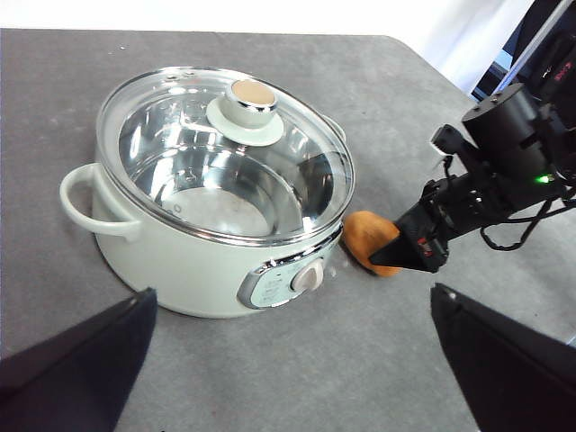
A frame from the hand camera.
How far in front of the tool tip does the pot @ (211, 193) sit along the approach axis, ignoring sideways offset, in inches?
14.3 inches or so.

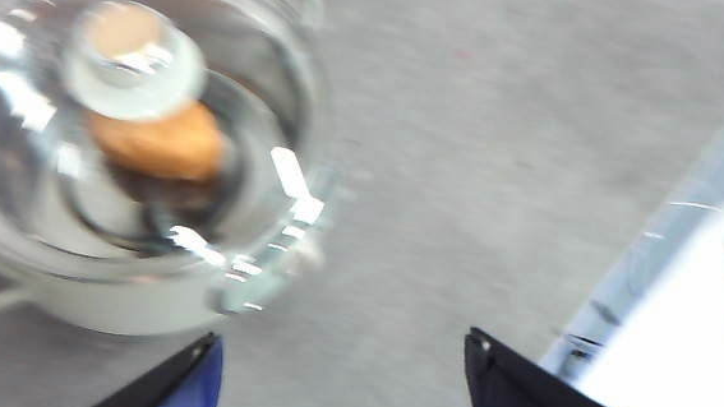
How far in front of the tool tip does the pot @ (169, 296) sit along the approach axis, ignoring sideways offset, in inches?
7.6 inches or so.

